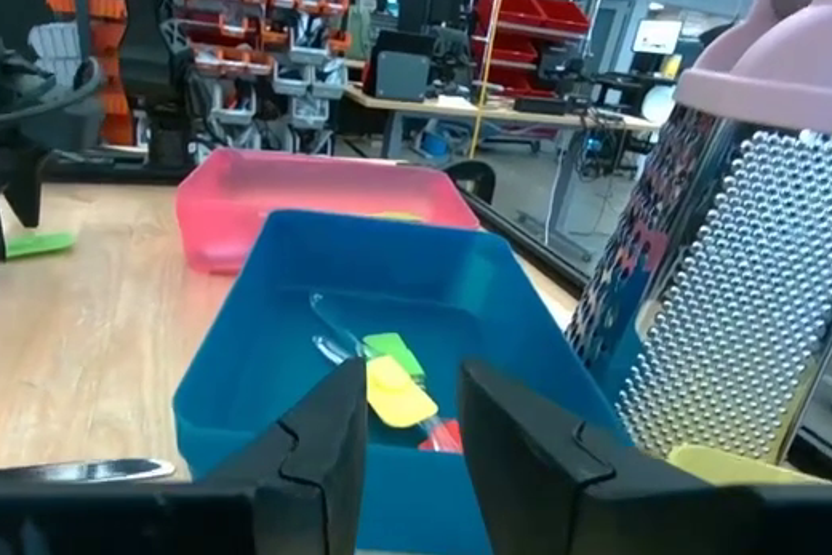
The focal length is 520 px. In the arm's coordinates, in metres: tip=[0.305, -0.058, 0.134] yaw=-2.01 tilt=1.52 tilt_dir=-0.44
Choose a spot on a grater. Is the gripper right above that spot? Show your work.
Grater: at (741, 271)
Where the gripper would land: below the image
Gap right in the image ≈ 0.153 m
Gap up in the image ≈ 0.112 m
Image right, in the arm's axes = (cos(yaw), sin(yaw)) = (cos(-2.01), sin(-2.01)) = (-0.425, -0.905)
Image up, in the arm's axes = (-sin(yaw), cos(yaw)) = (0.905, -0.425)
Move = gap right · image right + gap up · image up = 0.153 · (-0.425, -0.905) + 0.112 · (0.905, -0.425) = (0.036, -0.186) m
Target = tip + move = (0.305, -0.058) + (0.036, -0.186) = (0.341, -0.244) m
Length of the move = √(0.036² + (-0.186)²) = 0.189 m
Lined up (within 0.02 m)? 0.189 ≥ 0.02, so no
